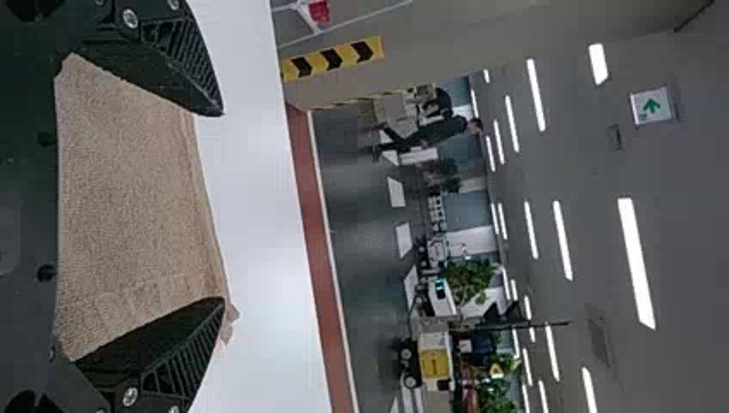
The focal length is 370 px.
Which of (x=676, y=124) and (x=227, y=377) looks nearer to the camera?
(x=227, y=377)

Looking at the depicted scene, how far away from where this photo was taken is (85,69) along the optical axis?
0.247 m

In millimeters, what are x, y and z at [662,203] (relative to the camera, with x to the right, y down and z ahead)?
(2379, -8, 3005)

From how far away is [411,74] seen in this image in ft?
8.435

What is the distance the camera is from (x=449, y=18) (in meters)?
2.025

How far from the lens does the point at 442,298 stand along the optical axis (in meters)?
7.050

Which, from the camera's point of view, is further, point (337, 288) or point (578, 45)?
point (337, 288)

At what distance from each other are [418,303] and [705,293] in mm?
5052

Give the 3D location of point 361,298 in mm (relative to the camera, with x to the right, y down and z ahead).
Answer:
(-85, 973, 3885)

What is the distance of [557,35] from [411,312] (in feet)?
17.550

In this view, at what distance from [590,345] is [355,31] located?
5.482 m

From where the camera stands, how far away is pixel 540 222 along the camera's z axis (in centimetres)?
715.1

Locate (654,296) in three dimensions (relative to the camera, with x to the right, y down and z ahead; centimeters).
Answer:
(258.7, 83.7, 336.7)

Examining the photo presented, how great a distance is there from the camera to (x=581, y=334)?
5659mm

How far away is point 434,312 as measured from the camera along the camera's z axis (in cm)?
692.3

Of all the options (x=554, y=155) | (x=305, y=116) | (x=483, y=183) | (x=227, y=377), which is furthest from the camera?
(x=483, y=183)

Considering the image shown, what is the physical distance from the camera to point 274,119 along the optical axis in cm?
53.7

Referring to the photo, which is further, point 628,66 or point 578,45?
point 628,66

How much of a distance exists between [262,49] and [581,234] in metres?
5.493

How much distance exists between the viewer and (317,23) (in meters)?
2.072

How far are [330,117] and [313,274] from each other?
5.956 feet

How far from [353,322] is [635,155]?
9.742ft

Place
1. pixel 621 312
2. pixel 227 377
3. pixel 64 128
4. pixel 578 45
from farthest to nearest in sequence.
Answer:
1. pixel 621 312
2. pixel 578 45
3. pixel 227 377
4. pixel 64 128
